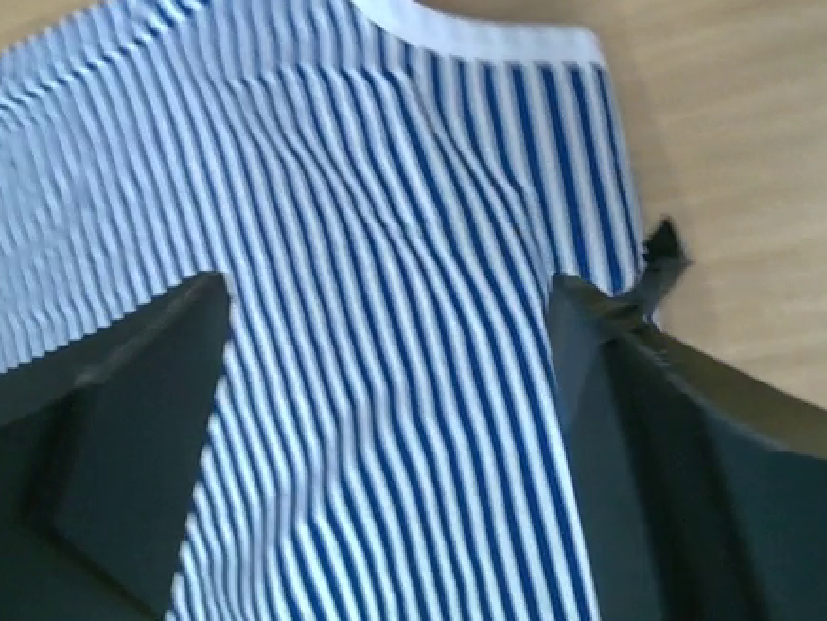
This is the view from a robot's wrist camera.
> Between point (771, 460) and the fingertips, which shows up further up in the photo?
the fingertips
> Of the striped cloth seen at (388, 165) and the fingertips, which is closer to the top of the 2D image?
the striped cloth seen at (388, 165)
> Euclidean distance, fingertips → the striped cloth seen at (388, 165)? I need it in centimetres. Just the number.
14.3
